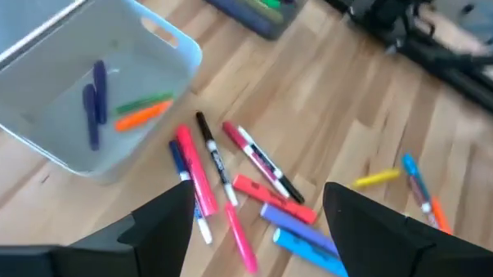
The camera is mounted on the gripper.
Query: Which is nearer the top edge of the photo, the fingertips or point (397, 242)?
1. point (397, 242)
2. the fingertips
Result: 2
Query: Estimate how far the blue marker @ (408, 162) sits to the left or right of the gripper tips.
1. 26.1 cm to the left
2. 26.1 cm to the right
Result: 2
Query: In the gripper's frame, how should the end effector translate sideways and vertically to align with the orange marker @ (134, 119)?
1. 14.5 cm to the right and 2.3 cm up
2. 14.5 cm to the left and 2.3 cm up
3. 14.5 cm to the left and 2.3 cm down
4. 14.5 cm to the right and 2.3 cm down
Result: 3
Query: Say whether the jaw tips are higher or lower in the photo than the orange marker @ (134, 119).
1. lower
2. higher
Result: 1
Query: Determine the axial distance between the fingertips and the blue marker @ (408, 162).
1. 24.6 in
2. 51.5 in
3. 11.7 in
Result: 3
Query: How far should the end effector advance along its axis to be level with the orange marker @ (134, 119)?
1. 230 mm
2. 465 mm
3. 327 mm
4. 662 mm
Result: 1
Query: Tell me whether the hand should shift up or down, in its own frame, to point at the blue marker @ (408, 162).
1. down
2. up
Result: 1
